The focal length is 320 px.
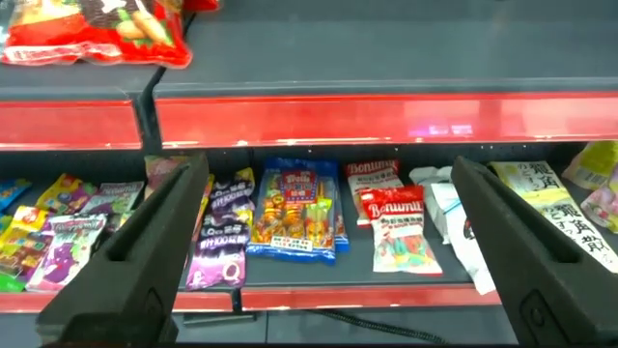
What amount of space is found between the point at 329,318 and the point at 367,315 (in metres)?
0.103

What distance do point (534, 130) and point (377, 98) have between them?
5.03 inches

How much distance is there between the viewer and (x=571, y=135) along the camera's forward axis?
25.1 cm

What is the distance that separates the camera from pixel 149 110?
255 mm

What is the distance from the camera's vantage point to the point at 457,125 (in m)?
0.247

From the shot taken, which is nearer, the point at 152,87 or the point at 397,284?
the point at 152,87

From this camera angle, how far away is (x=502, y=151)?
69.4cm

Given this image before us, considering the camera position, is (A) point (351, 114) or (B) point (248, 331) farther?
(B) point (248, 331)

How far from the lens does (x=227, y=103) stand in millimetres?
240

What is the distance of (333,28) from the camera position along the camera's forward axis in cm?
31.6

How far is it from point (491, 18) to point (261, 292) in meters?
0.491

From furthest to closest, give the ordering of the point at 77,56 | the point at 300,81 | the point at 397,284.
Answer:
the point at 397,284 > the point at 77,56 > the point at 300,81

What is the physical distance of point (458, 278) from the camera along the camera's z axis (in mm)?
544

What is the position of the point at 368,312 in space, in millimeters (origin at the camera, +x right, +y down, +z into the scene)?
(159, 356, 868)

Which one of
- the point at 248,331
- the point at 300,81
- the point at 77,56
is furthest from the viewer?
the point at 248,331

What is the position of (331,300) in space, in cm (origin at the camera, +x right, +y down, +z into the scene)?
(3.7, 20.0, 53.9)

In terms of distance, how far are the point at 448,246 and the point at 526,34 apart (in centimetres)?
38.7

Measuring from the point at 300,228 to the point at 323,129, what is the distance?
0.342 m

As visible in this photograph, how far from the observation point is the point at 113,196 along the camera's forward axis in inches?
26.03

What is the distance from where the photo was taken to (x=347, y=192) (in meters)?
0.657

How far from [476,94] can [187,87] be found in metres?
0.220

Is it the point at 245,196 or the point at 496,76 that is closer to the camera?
the point at 496,76

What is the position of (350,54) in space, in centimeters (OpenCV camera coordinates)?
(3.5, -11.0, 27.5)
